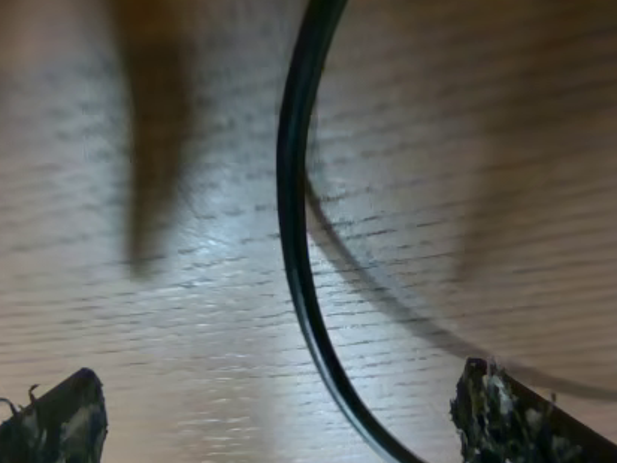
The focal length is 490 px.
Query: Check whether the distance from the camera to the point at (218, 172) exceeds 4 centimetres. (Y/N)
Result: Y
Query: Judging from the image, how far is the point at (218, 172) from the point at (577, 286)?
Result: ~7.9 centimetres
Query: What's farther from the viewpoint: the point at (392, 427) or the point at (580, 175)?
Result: the point at (392, 427)
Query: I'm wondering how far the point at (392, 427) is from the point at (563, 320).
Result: ~6.0 centimetres
